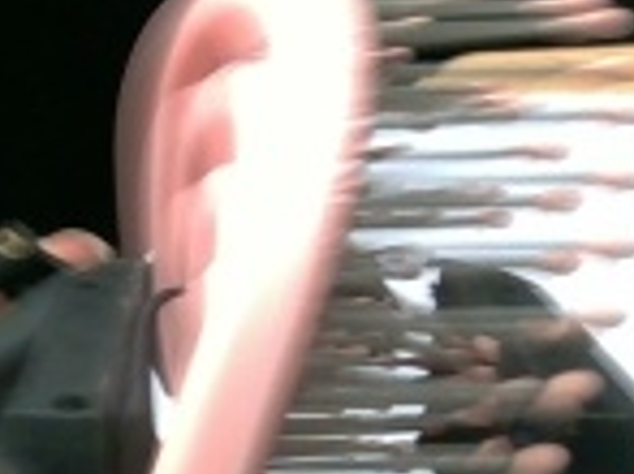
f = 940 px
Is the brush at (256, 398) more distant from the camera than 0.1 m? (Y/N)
N
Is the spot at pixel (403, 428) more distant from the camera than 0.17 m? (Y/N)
N
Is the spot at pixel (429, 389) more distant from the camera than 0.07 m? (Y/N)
Y
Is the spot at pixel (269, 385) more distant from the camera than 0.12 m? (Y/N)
N
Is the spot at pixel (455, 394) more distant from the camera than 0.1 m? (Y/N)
N
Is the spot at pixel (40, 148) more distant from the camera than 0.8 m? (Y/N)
Y
